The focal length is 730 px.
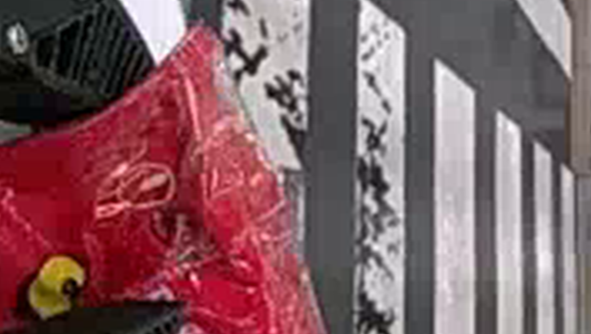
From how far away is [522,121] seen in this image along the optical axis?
14.503 feet

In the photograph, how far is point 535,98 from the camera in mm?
4769

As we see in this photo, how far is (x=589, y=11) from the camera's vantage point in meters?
6.112

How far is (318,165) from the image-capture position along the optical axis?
218.4cm

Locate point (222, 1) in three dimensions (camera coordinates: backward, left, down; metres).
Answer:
(-1.839, 0.169, -0.398)

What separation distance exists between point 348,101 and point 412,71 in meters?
0.598

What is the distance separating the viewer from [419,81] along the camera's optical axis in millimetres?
2921

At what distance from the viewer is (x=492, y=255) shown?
3.682 m

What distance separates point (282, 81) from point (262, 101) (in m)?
0.114

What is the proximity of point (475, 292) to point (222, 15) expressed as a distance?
2.106m

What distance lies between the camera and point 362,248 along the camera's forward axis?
2.392 m

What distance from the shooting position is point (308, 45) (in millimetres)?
2184

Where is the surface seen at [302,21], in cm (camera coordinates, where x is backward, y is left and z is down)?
(-215.6, -2.8, -41.8)

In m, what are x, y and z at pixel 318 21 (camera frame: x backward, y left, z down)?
(-2.247, -0.079, -0.437)

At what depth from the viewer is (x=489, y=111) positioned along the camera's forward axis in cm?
378.8
